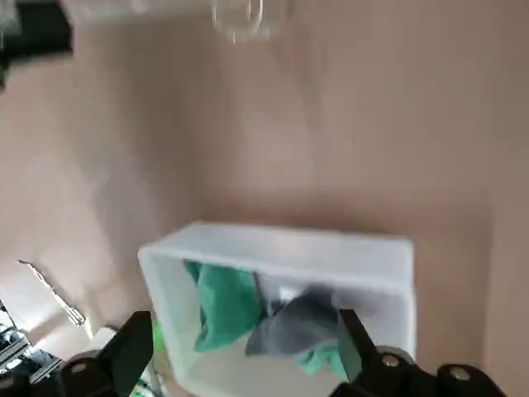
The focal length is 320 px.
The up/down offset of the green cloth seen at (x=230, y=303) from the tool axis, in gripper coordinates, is 4.9in down.
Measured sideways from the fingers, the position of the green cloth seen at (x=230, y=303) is 1.7in to the left.
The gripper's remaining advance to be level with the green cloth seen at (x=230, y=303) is 10.9in.
